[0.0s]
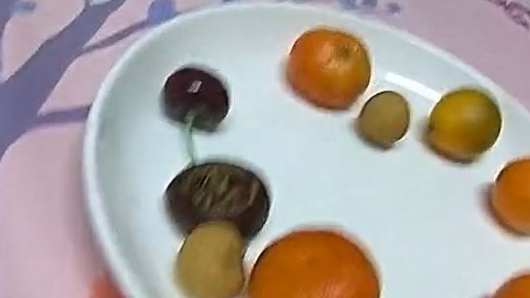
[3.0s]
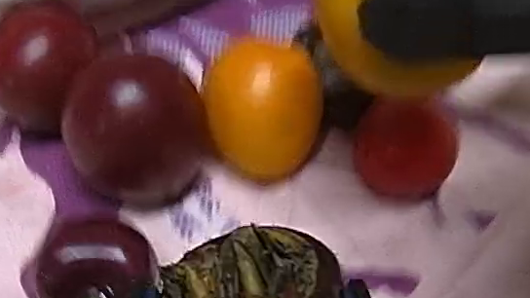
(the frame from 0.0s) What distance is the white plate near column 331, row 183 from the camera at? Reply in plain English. It's 10.7 inches away.
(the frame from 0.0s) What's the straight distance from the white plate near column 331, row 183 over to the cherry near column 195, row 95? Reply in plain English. My estimate is 2.9 inches.
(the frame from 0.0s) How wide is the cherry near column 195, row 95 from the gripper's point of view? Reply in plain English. It measures about 1.2 inches.
